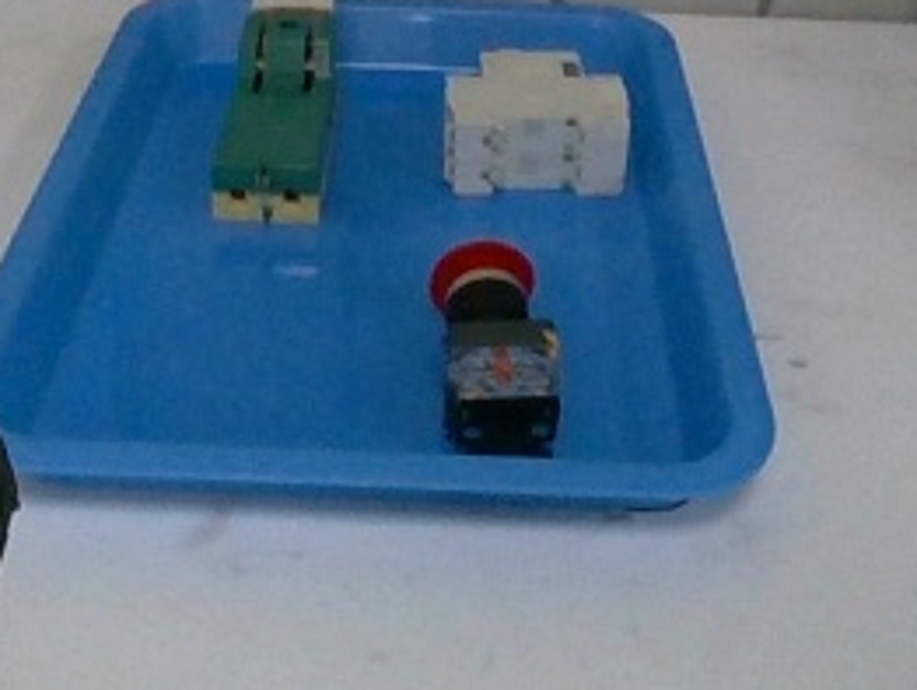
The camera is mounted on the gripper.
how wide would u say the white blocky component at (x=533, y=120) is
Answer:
7.7cm
